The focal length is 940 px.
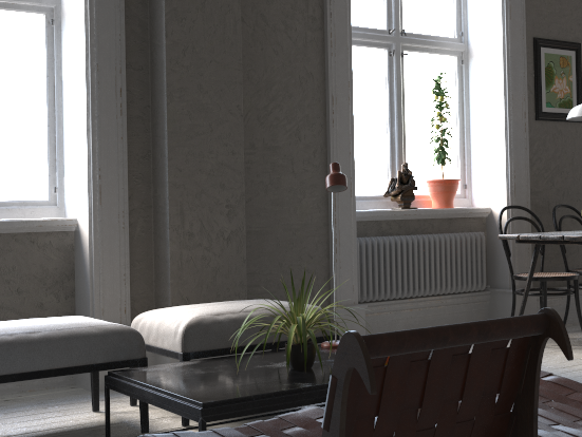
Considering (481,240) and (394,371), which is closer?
(394,371)

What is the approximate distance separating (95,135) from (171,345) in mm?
1394

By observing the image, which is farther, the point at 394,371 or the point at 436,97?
the point at 436,97

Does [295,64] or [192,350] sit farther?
[295,64]

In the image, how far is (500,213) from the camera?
637 cm

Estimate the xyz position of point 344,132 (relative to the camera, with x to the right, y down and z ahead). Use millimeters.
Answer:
(339, -540, 5848)

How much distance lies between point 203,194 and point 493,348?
3414 mm

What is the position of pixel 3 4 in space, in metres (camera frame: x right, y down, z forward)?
(-1.55, -1.16, 5.16)

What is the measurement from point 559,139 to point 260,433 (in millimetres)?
5123

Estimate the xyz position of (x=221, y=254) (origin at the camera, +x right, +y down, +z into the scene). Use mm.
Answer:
(-380, 199, 5189)

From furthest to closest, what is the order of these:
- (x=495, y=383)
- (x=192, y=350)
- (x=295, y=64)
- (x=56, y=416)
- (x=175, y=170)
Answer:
(x=295, y=64) → (x=175, y=170) → (x=56, y=416) → (x=192, y=350) → (x=495, y=383)

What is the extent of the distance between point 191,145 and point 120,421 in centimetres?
157

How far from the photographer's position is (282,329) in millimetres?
3911

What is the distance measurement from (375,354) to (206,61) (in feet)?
12.3

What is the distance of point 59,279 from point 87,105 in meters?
0.95

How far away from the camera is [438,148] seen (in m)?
6.68

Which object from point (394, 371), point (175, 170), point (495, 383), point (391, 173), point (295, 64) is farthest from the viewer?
point (391, 173)

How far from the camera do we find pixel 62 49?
5281 millimetres

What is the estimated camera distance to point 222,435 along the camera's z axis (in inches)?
93.9

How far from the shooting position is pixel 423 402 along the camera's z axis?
178 centimetres

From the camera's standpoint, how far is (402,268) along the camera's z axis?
6.30 m

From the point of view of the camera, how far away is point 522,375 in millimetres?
1915

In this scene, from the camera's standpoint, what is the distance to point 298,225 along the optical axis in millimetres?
5695
